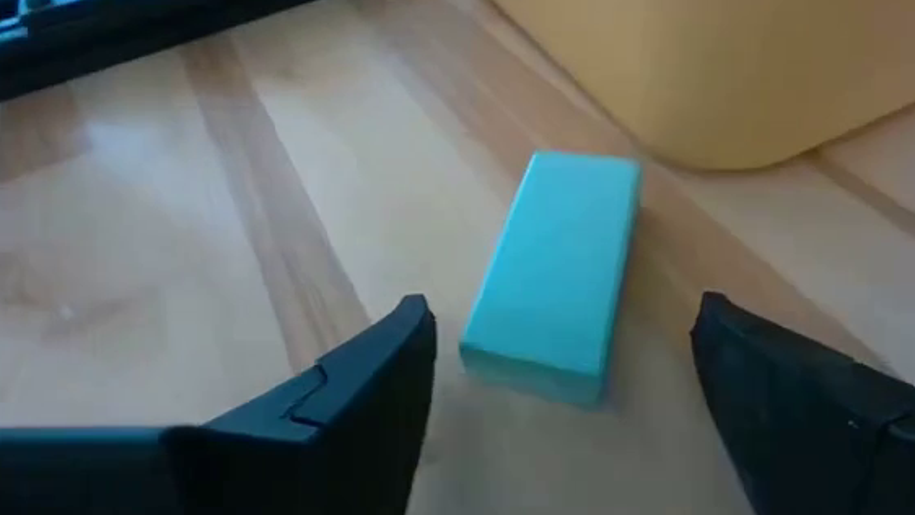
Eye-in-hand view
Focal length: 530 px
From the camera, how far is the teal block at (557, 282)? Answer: 110 mm.
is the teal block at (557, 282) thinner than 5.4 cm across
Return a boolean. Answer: True
